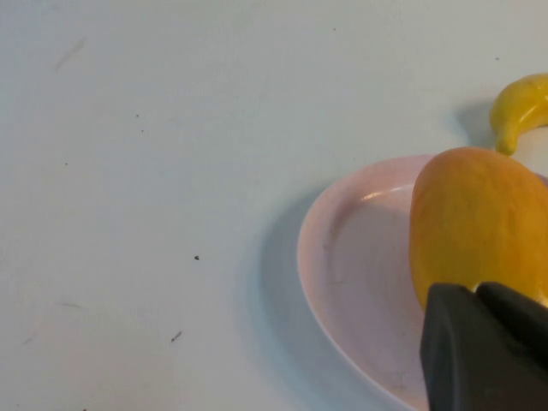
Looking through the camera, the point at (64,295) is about 27 cm away.
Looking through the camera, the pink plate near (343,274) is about 28 cm away.
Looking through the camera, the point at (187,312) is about 26 cm away.
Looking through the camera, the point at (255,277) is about 28 cm away.
